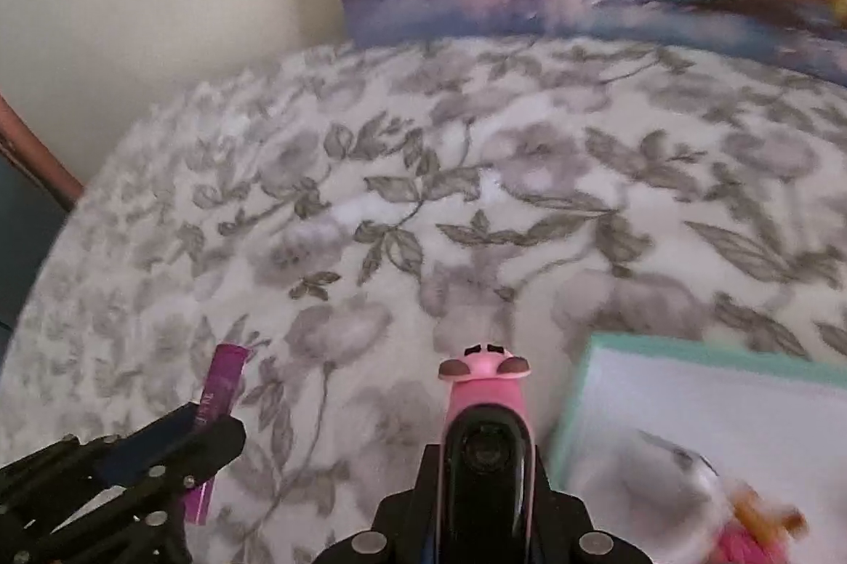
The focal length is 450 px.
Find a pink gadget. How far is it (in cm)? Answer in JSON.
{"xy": [489, 449], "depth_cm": 9.3}
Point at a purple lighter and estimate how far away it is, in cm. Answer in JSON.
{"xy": [227, 364], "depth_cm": 17.0}
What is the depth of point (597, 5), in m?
0.284
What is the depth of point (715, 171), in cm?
23.1
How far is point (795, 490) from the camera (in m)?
0.155
